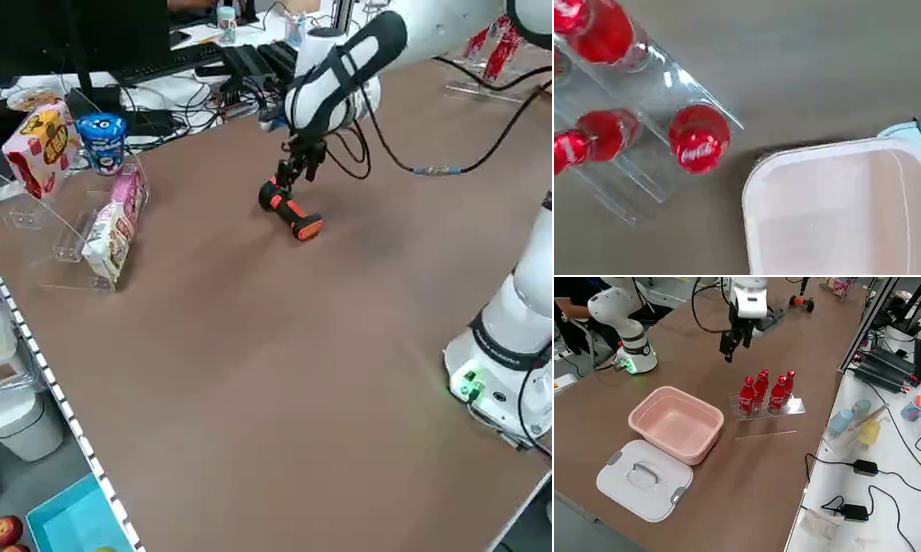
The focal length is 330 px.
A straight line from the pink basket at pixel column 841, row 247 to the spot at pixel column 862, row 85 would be 0.274 m long.
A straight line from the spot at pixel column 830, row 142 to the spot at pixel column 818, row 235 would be 0.161 m long.
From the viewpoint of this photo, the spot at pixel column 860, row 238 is 0.574 m away.
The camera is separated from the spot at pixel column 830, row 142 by 0.550 m.
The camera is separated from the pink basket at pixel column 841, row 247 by 0.574 m.
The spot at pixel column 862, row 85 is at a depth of 0.541 m.
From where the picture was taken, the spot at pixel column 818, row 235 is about 0.568 m away.
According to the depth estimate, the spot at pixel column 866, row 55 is 0.535 m from the camera.
